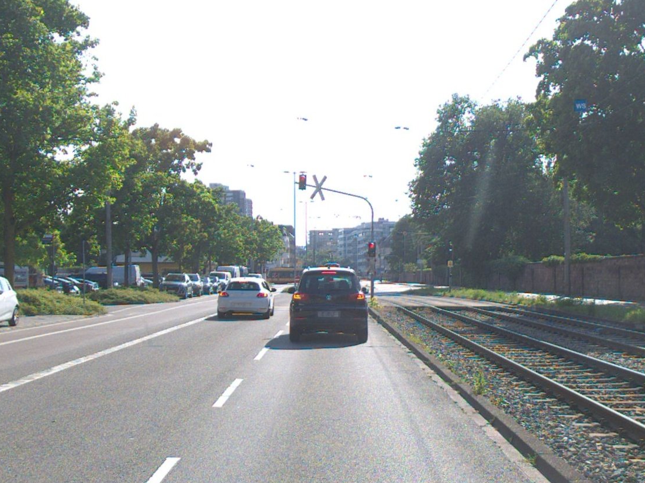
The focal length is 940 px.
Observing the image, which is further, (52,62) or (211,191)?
(211,191)

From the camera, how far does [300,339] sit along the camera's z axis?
21.6m

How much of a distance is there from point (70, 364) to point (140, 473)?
29.5 ft

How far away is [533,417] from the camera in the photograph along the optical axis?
985cm

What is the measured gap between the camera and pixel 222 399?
36.9 feet

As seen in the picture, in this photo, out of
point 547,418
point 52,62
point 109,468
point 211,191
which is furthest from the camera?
point 211,191

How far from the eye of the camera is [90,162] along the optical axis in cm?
3985

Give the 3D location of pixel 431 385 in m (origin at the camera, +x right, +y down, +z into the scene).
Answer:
(1.49, 1.87, 12.74)

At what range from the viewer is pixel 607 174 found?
38622 millimetres

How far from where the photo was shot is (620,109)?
37.5 meters

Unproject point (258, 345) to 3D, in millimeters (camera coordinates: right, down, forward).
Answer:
(-1337, 2089, 19805)

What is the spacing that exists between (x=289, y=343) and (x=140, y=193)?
40628mm

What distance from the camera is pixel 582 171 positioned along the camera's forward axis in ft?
133

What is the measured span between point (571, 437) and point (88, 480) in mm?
4372

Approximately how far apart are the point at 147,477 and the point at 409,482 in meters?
1.92

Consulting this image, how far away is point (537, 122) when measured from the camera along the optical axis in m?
42.2

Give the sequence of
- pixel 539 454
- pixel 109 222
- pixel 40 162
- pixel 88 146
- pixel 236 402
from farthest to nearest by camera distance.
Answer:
pixel 109 222 > pixel 88 146 > pixel 40 162 > pixel 236 402 > pixel 539 454

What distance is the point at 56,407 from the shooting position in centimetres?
1049

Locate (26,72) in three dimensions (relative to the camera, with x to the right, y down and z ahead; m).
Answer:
(-9.26, -5.02, 29.96)

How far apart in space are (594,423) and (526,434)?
5.52ft

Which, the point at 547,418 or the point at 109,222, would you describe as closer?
the point at 547,418

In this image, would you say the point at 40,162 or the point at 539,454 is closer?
the point at 539,454

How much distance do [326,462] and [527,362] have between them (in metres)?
10.0
